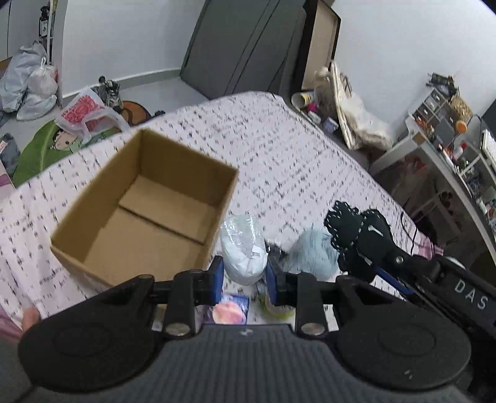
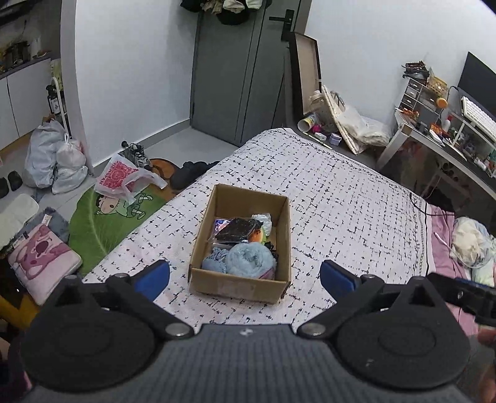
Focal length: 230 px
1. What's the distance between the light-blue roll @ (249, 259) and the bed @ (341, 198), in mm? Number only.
372
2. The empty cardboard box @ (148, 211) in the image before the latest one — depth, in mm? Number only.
307
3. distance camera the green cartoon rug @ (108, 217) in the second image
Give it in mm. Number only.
983
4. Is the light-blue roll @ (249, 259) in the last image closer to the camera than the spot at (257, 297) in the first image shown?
nope
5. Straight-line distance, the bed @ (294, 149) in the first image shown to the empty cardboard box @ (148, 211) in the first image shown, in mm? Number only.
382
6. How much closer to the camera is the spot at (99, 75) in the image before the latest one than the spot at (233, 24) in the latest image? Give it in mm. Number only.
142
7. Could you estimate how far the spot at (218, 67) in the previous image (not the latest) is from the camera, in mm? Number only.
1264
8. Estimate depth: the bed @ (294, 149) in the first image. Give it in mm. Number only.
547
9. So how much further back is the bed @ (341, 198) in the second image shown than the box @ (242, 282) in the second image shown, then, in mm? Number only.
292
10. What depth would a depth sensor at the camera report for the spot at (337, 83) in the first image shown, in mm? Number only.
743
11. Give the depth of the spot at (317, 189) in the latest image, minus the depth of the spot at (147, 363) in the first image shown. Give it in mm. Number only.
585
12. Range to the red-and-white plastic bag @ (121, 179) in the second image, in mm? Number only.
1048
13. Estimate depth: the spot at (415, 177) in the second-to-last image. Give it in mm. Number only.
797
